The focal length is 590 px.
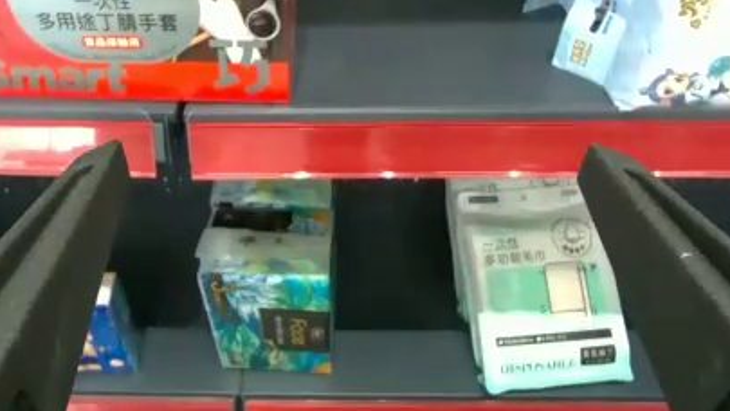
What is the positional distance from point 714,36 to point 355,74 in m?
0.23

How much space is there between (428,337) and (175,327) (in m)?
0.32

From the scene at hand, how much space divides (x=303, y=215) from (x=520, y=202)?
276mm

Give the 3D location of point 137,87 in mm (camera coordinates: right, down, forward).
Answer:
(-158, -82, 402)

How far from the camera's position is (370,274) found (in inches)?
32.28

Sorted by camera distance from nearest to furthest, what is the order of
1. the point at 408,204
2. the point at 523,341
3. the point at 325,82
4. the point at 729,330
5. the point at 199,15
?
the point at 729,330, the point at 199,15, the point at 325,82, the point at 523,341, the point at 408,204

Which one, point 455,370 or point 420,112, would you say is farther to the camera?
point 455,370

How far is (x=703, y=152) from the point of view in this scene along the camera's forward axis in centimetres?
42.8

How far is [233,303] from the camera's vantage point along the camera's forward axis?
599 millimetres

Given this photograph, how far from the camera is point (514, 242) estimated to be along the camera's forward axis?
711 millimetres

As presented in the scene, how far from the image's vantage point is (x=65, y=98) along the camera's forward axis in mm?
405

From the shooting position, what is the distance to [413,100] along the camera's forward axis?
42.1 cm

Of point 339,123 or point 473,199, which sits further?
point 473,199

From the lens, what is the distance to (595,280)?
0.72 m

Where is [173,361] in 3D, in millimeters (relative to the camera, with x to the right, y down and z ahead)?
(-226, 185, 695)

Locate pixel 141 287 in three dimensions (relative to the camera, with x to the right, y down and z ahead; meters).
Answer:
(-0.295, 0.109, 0.772)

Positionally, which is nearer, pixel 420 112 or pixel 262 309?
pixel 420 112

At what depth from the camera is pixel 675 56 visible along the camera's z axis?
0.39 metres

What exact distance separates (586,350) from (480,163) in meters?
0.38

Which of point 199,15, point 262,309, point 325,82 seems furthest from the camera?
point 262,309

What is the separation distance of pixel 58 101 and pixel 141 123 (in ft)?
0.21

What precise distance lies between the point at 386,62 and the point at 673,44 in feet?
0.63

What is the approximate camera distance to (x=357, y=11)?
522 mm
